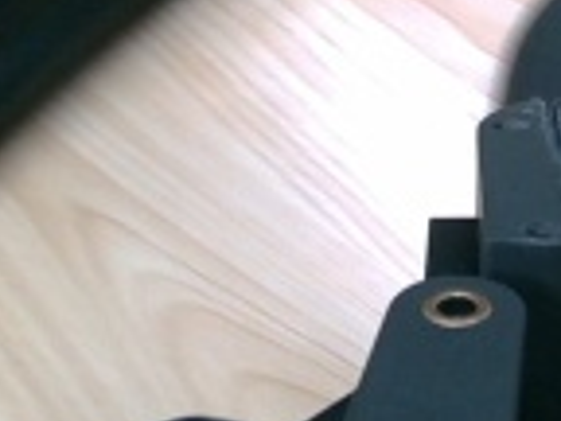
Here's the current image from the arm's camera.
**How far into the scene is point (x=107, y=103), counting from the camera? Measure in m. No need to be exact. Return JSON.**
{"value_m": 0.28}

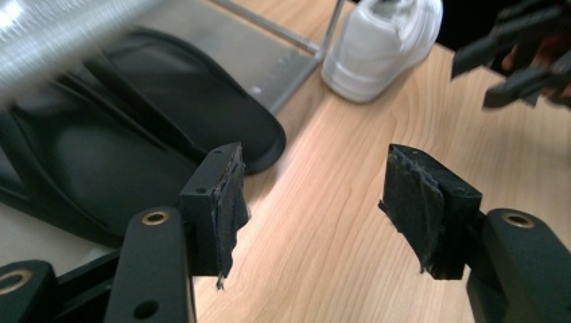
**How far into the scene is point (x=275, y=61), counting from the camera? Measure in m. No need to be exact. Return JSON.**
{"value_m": 0.39}

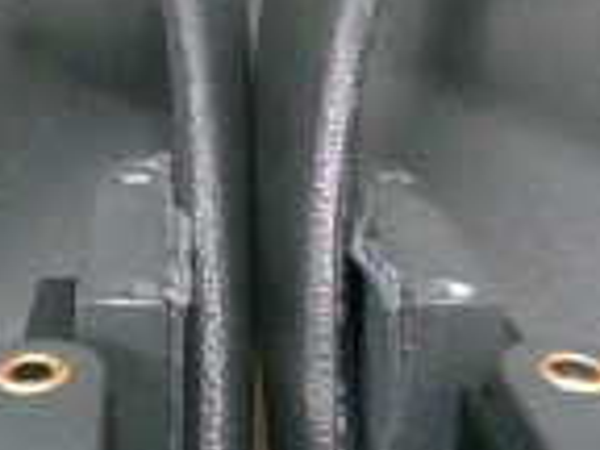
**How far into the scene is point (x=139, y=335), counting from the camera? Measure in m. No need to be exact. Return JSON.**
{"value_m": 0.08}

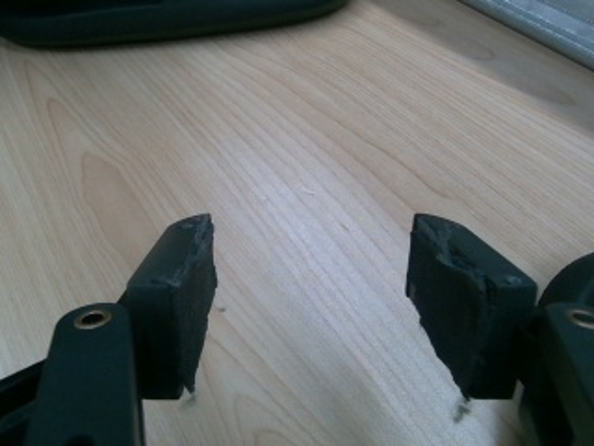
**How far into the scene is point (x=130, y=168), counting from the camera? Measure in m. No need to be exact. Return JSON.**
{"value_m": 0.22}

